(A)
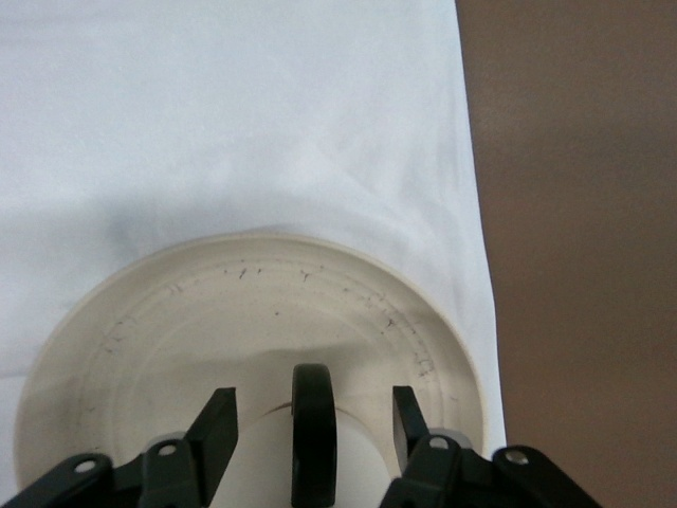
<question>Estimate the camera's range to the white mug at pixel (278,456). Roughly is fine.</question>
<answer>The depth is 198mm.</answer>
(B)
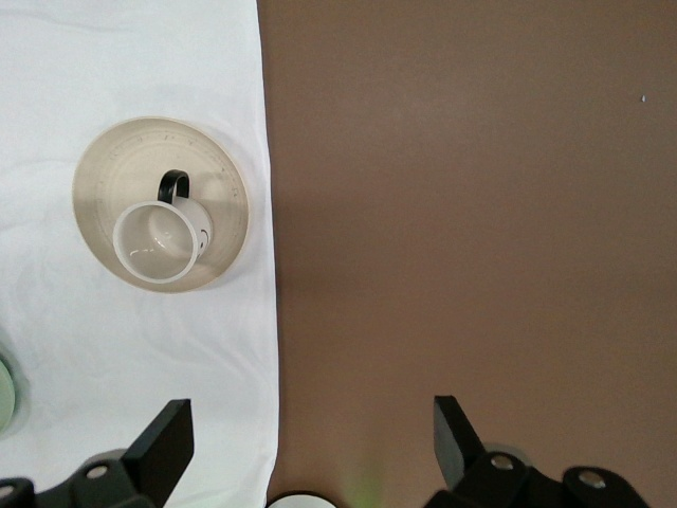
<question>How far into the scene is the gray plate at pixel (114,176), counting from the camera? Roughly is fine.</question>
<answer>Depth: 529mm.</answer>
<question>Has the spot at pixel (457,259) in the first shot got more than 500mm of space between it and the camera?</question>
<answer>no</answer>
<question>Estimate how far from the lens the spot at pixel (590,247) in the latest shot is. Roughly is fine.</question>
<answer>I'd say 555mm.</answer>
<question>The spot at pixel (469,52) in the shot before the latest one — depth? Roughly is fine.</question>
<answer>Approximately 203mm.</answer>
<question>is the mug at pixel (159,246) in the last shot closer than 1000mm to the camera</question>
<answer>yes</answer>
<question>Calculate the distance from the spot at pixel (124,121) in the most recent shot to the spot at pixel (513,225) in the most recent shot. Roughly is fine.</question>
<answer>Roughly 514mm in a straight line.</answer>
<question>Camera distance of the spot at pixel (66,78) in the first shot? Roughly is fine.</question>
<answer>The depth is 188mm.</answer>
